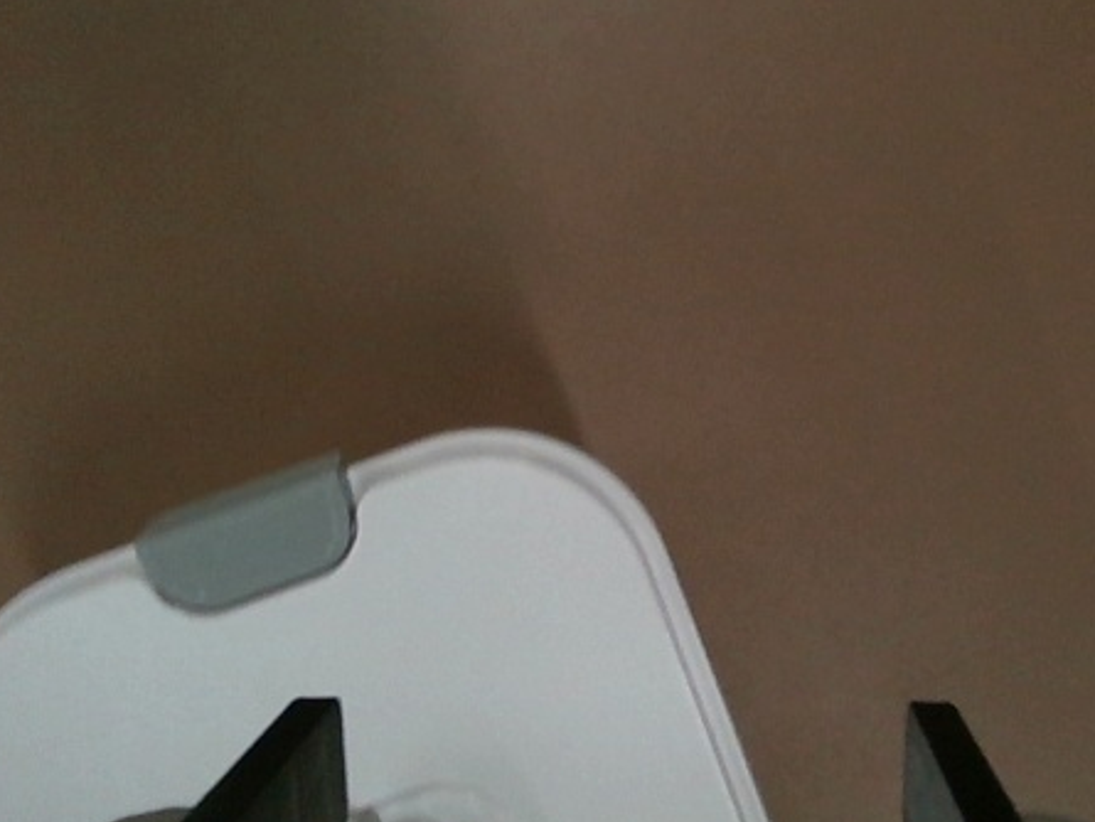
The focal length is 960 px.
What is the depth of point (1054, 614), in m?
0.465
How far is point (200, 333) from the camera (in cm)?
43.0
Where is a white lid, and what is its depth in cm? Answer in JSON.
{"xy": [505, 641], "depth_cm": 29.4}
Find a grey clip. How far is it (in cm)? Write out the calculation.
Pixel: (269, 535)
Opposite edges: (148, 577), (352, 505)
Size in pixels = sqrt((352 - 148)^2 + (577 - 505)^2) = 216 px
True size: about 6.5 cm
Depth = focal length * true size / size in pixels = 960 * 6.5 / 216 = 28.9 cm
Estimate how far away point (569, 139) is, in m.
0.442
